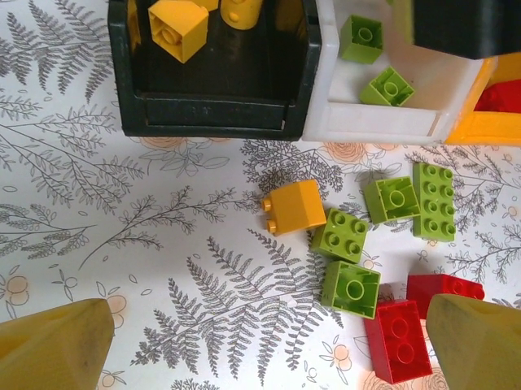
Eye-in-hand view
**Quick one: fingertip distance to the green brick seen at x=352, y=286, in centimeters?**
14.4 centimeters

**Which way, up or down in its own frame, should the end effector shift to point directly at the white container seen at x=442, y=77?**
up

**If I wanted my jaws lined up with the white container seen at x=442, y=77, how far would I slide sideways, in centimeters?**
right by 13.5 centimeters

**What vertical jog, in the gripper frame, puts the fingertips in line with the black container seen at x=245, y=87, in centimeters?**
up by 3.9 centimeters

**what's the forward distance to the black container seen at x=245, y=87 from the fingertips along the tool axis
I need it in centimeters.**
20.1 centimeters

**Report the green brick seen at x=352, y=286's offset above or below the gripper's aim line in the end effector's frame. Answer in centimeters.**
down by 8.2 centimeters

